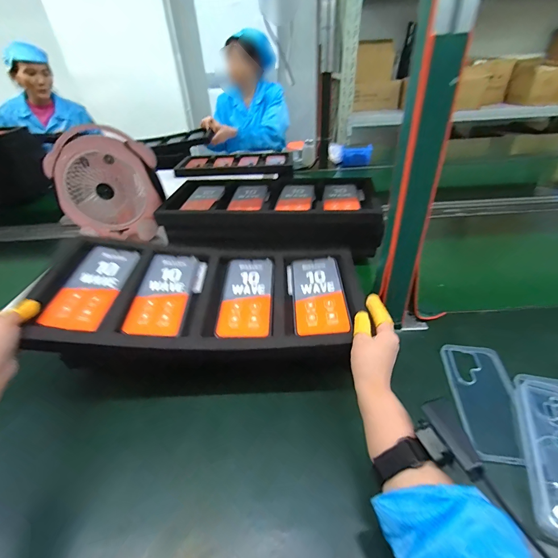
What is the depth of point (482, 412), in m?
0.442
